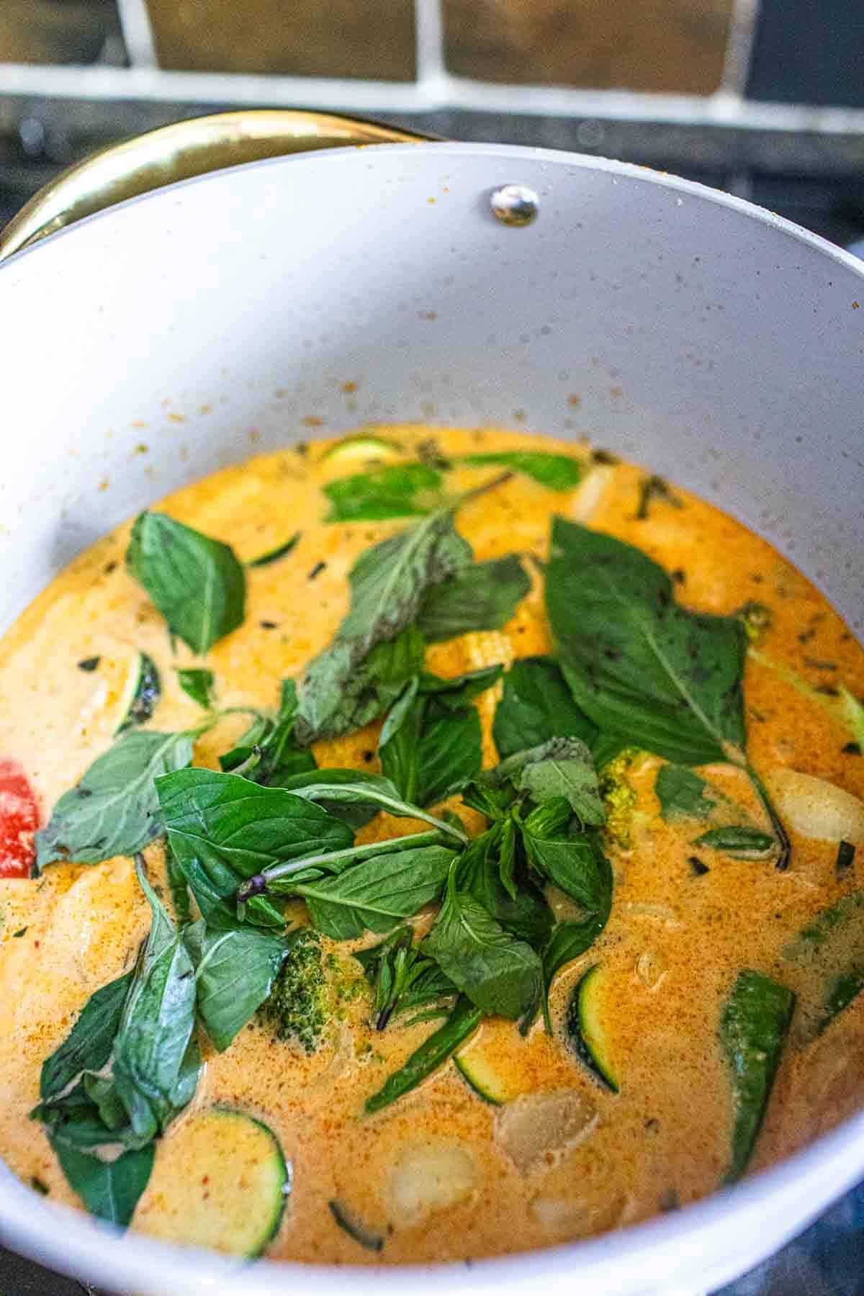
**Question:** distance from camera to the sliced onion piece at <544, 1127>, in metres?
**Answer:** 0.426 metres.

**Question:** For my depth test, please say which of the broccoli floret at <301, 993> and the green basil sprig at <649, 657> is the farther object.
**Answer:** The green basil sprig.

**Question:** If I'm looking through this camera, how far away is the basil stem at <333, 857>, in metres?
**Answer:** 0.440 metres.

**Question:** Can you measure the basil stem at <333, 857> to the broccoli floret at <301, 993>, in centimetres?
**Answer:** 3.3 centimetres.

